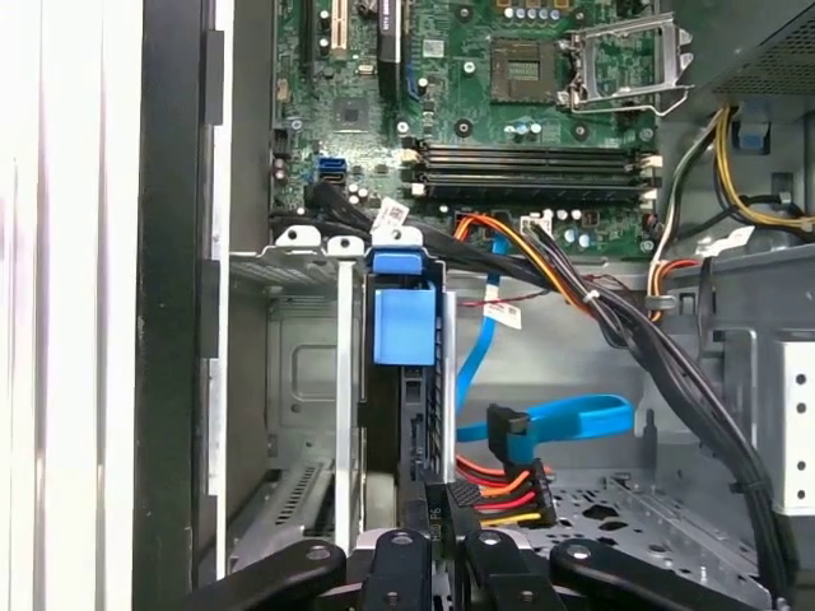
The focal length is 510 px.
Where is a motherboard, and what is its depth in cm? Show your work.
Location: (425, 105)
Edges: (273, 129), (656, 129)
Span in pixels = 656 - 273 = 383 px
Actual span ~ 24.3 cm
Depth = focal length * actual span / span in pixels = 510 * 24.3 / 383 = 32.4 cm
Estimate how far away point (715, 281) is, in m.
0.26
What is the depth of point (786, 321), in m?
0.22
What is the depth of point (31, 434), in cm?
32.6
